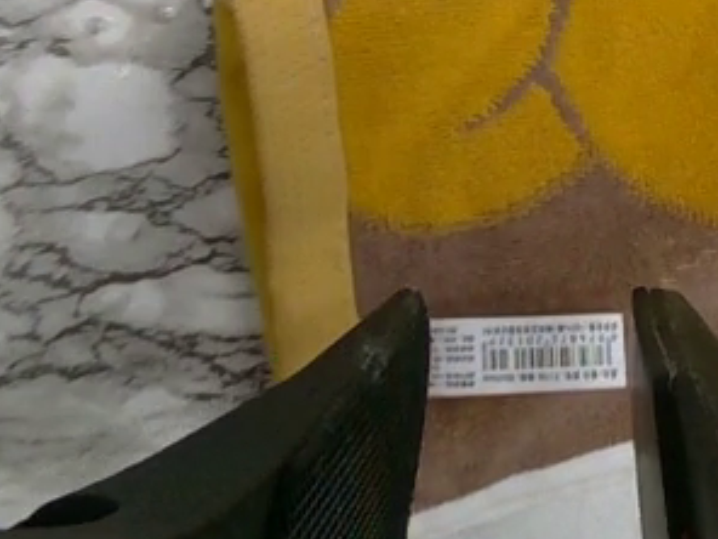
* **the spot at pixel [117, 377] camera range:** 8.9 inches.
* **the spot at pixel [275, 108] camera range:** 7.8 inches.
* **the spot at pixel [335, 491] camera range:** 3.8 inches.
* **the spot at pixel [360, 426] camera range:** 4.2 inches.
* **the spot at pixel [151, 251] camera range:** 8.8 inches.
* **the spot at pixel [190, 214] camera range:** 8.8 inches.
